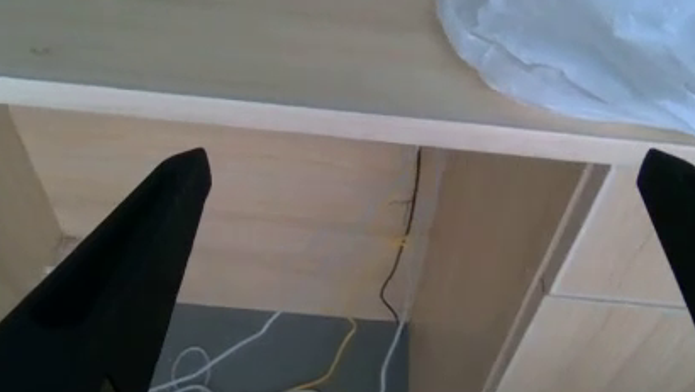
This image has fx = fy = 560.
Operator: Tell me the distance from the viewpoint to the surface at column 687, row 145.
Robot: 289 millimetres
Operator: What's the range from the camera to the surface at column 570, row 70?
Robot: 281 millimetres
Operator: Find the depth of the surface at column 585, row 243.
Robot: 354 millimetres
